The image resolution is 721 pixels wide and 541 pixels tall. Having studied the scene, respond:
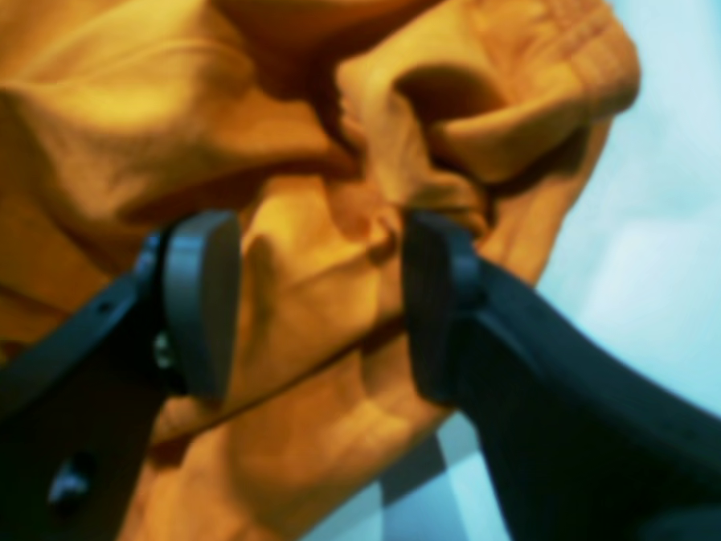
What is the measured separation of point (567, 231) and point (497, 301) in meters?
0.070

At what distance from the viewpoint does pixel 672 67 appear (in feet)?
0.493

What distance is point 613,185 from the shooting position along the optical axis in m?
0.140

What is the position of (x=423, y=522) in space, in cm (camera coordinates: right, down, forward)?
(1.6, 6.5, 11.6)

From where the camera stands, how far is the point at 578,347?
0.068 m

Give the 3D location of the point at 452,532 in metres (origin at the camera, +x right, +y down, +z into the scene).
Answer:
(0.023, 0.067, 0.115)

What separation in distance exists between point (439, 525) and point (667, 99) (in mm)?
144

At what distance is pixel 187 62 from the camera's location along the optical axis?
0.397 feet

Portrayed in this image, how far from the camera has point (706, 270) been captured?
0.426ft

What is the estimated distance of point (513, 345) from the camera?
0.070m

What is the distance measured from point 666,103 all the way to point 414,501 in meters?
0.142

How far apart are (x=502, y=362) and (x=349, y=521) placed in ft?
0.226

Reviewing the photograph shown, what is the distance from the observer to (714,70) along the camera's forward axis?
149mm

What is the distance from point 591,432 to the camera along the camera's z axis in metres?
0.058

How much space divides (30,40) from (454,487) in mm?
192

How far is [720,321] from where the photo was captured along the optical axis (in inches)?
4.95

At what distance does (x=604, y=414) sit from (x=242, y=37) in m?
0.127

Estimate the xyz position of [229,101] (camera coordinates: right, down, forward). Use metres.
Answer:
(-0.037, -0.048, 0.123)
